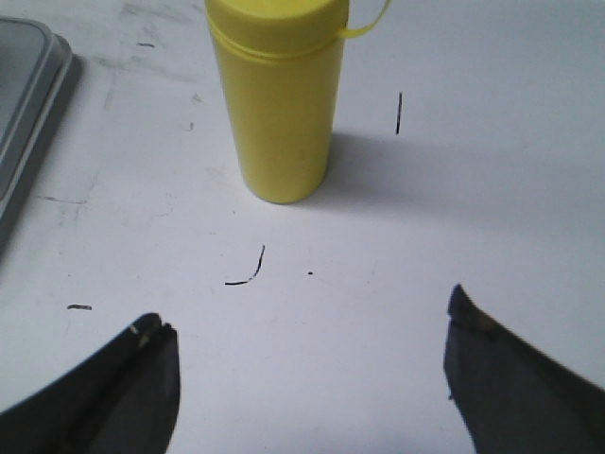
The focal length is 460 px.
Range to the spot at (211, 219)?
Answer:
approx. 31.9 centimetres
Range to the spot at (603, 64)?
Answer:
approx. 38.0 centimetres
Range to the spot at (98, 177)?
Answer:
approx. 33.0 centimetres
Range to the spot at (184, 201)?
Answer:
approx. 32.4 centimetres
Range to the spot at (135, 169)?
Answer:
approx. 33.3 centimetres
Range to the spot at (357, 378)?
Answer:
approx. 27.9 centimetres
